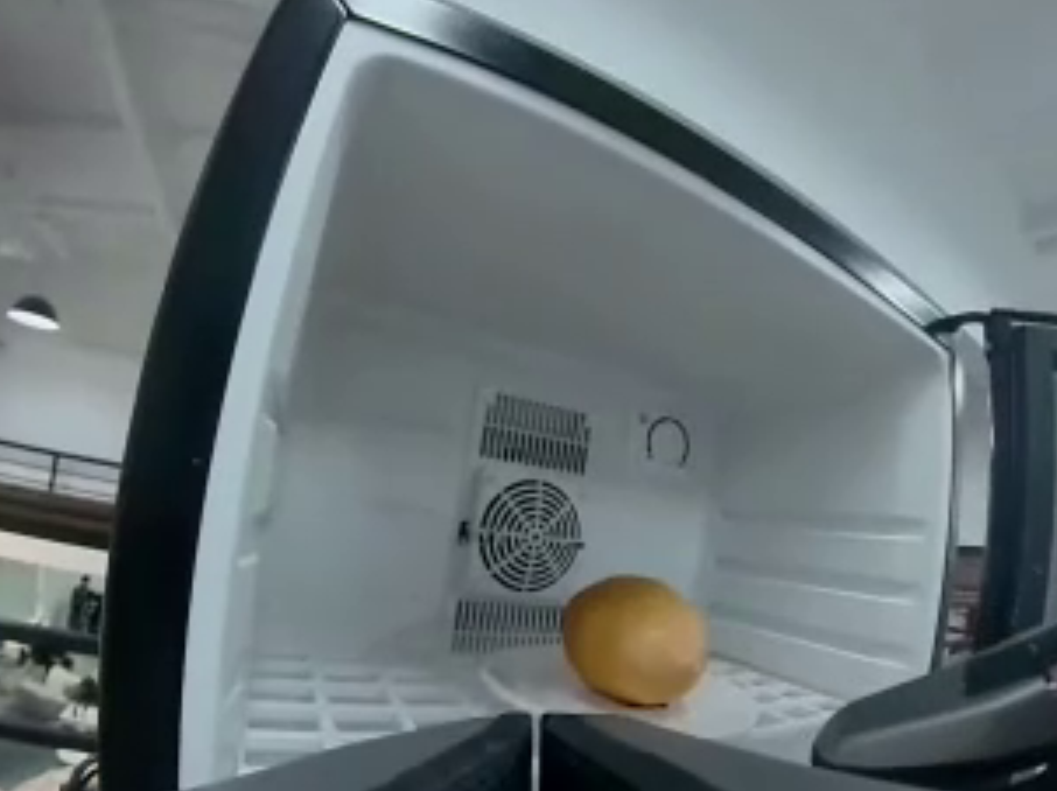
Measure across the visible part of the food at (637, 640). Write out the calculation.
Actual size ≈ 7.3 cm
Edges: (565, 640), (705, 640)
Size in pixels = 705 − 565 = 140 px
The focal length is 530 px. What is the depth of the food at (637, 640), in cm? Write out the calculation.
Distance from the camera = focal length × actual size ÷ size in pixels = 530 × 7.3 ÷ 140 = 27.6 cm
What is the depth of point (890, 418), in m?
0.316
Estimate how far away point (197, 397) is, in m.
0.113
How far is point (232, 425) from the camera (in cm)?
11.7
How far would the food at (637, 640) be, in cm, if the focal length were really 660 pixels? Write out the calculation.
Distance from the camera = focal length × actual size ÷ size in pixels = 660 × 7.3 ÷ 140 = 34.4 cm
